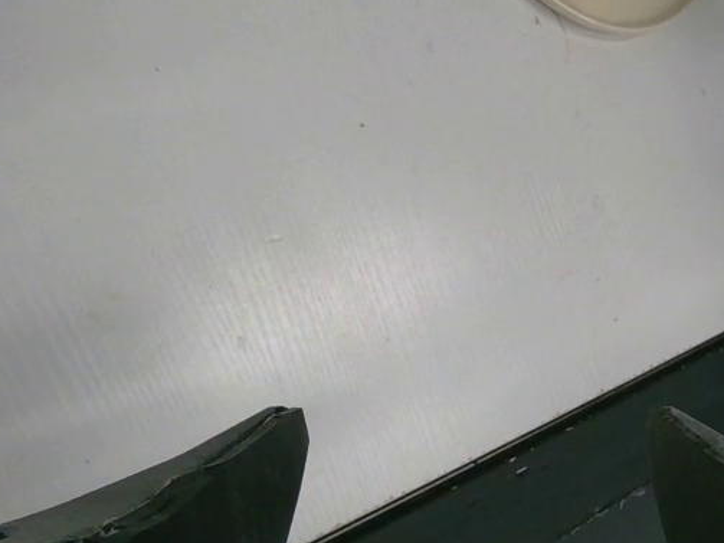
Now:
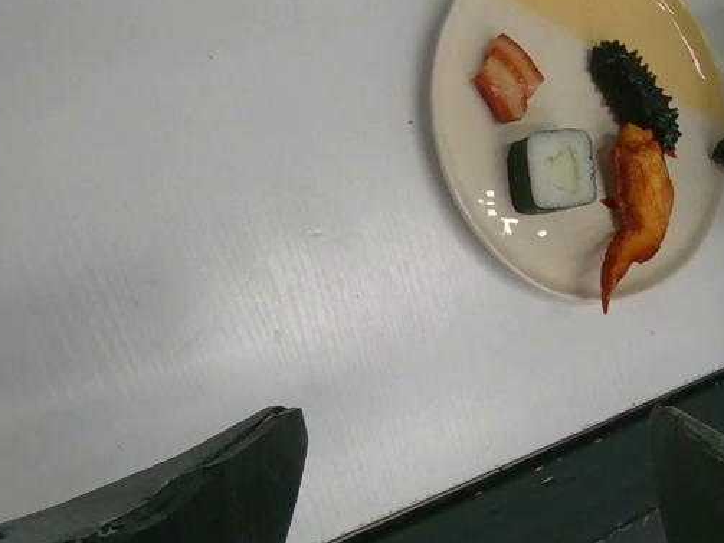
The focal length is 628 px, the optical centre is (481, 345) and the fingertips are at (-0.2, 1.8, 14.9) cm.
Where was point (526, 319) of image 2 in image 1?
[489, 313]
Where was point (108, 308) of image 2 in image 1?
[68, 325]
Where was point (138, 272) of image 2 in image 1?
[97, 287]
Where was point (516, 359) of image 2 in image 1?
[482, 353]
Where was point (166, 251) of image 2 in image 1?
[123, 264]
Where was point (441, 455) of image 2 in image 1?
[413, 452]
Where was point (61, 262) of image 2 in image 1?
[16, 281]
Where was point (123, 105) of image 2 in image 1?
[71, 121]
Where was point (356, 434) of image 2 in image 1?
[326, 435]
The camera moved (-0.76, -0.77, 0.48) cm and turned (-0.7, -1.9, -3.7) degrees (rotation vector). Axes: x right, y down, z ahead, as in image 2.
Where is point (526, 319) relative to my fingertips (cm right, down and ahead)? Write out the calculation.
Match in image 1: (489, 313)
Lens distortion: small
Corrected for the turn = (489, 313) rotated by (0.7, 1.9, 3.7) degrees = (512, 307)
Shift in x = 512 − 526 = -14 px
Pixels from centre = 512 − 481 = 31 px
Depth = (focal length × move right − pixels from centre × move ahead) ÷ shift = (628 × (-0.76) − 31 × 0.48) ÷ (-14) = (-477.28 − 14.88) ÷ (-14) = -492.16 ÷ (-14) = 35.2 cm
Right of the camera = (x − centre x) × depth ÷ focal length = (526 − 481) × 35.2 ÷ 628 = 2.5 cm
Down from the camera = (y − centre y) × depth ÷ focal length = (319 − 345) × 35.2 ÷ 628 = -1.5 cm
From the fingertips = (right, down, depth) − fingertips = (2.5, -1.5, 35.2) − (-0.2, 1.8, 14.9) = (2.7, -3.3, 20.3) cm
Would the fingertips close on that exact spot? no
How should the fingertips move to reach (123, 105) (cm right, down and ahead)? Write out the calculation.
Match in image 1: (71, 121)
Lens distortion: too large to triangulate
Estimated depth ≈ 26.7 cm
Right of the camera ≈ -15.5 cm
Down from the camera ≈ -10.3 cm
From the fingertips = (right, down, depth) − fingertips = (-15.5, -10.3, 26.7) − (-0.2, 1.8, 14.9) = (-15.3, -12.1, 11.8) cm
Would the fingertips close on that exact spot? no
